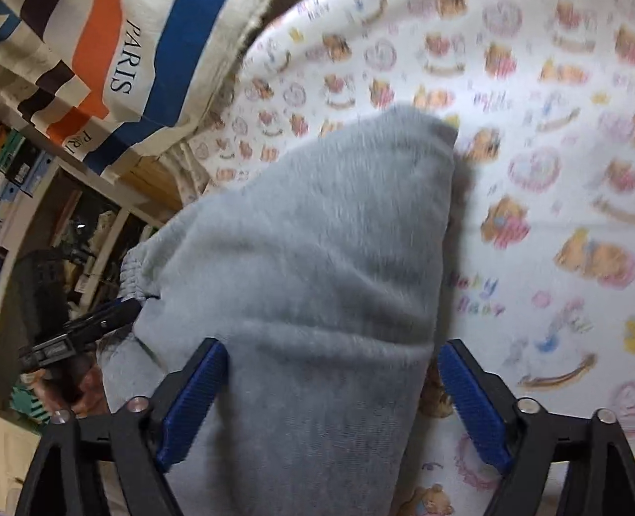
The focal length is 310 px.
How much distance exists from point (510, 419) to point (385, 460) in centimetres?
6.6

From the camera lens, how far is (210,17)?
0.849ft

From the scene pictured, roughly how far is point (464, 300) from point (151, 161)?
135.5 centimetres

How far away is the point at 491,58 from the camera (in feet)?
0.638

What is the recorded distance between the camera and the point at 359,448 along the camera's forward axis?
0.104 m

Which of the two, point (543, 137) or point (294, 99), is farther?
point (294, 99)

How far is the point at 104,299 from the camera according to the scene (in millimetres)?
1192

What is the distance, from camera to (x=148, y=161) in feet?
3.800

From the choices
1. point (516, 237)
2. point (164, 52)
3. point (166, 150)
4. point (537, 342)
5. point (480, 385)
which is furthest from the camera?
point (166, 150)

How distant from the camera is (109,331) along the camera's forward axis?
20.5 centimetres

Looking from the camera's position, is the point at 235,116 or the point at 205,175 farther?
the point at 205,175

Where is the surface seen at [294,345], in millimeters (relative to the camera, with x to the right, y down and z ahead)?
(-9, 33, 114)

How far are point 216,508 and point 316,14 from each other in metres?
0.379

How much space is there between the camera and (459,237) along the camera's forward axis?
17.5 cm

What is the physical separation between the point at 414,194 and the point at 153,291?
7.80 inches

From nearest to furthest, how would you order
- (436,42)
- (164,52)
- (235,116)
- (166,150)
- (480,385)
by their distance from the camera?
(480,385) < (436,42) < (164,52) < (235,116) < (166,150)

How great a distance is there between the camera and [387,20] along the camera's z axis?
0.706ft

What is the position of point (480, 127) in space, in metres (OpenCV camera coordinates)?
(0.126, -0.103, 0.198)

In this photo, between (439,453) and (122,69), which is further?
(122,69)

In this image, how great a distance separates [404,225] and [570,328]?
0.326 ft

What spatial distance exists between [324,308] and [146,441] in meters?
0.082

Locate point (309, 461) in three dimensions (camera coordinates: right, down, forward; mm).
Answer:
(-4, 77, 98)

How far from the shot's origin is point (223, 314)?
133 millimetres
